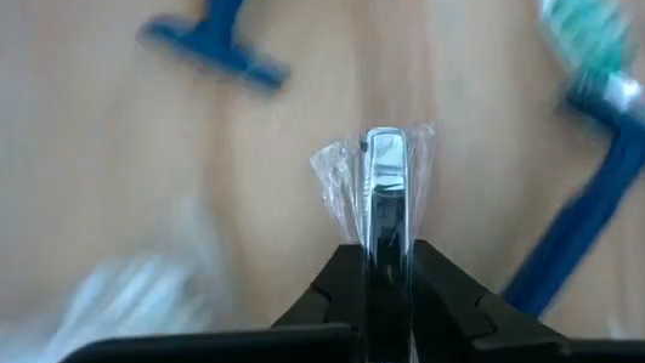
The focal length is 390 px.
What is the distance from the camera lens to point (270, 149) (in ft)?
0.40

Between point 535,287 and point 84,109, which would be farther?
point 84,109

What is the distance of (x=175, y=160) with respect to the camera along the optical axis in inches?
4.83

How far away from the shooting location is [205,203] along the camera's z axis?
12.1cm

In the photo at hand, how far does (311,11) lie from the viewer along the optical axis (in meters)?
0.12

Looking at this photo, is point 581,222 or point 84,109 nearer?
point 581,222

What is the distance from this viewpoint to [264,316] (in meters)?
0.12

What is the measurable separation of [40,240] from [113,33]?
67mm

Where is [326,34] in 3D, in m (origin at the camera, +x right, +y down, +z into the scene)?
(0.001, -0.045, 0.120)

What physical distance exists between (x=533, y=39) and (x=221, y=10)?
0.10 meters

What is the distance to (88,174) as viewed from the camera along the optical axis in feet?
0.41

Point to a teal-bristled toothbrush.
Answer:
(586,18)

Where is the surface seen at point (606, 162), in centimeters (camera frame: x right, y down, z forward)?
(8.4, -0.6, 10.9)

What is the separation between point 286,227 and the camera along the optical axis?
119 mm

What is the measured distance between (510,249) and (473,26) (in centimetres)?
6.9

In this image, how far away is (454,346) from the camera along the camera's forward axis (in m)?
0.06

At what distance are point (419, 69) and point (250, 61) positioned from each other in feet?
0.17
